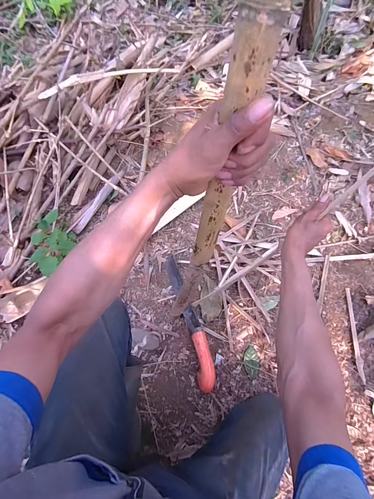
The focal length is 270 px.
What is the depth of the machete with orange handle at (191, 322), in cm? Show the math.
Opposite edges: (172, 256), (210, 392)
True size ≈ 40.3 cm
Size in the image = √((210 - 172)² + (392 - 256)²) = 141 px
Distance = focal length × true size / size in the image = 270 × 40.3 / 141 = 77.2 cm
